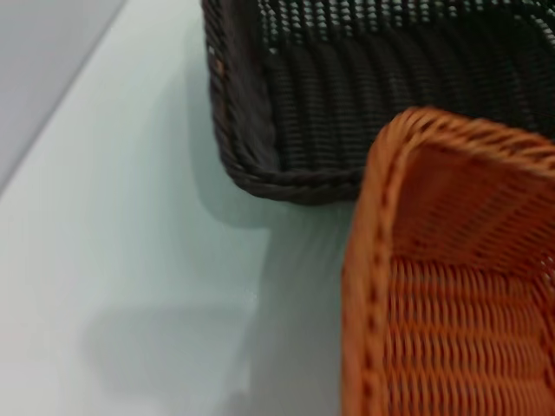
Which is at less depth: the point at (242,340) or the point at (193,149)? point at (242,340)
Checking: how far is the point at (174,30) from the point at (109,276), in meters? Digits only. 0.238
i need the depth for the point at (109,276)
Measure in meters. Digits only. 0.382
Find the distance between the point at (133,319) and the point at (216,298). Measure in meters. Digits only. 0.059
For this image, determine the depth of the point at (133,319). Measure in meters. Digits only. 0.370
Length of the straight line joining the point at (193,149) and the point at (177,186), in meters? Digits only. 0.037
